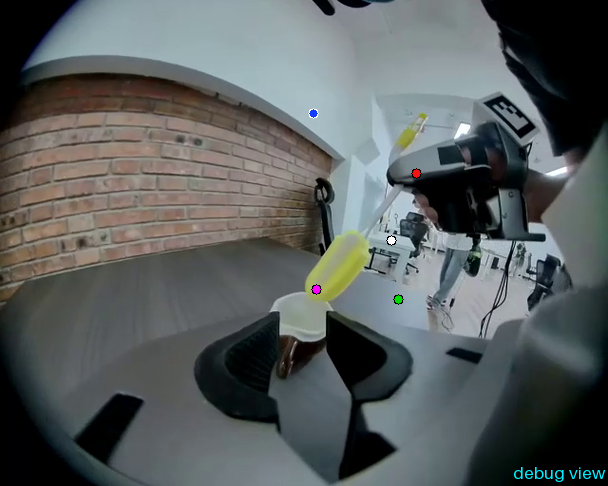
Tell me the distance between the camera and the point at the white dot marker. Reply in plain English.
Looks like 1201 mm.

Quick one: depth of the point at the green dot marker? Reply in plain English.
The point at the green dot marker sits about 337 mm away.

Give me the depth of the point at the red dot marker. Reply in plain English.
Roughly 110 mm from the viewpoint.

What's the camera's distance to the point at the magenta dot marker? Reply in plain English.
Approximately 152 mm.

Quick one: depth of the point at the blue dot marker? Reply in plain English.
Around 683 mm.

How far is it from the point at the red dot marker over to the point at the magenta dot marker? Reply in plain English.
Best guess: 158 mm.

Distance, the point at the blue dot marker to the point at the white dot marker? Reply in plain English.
1171 mm or so.

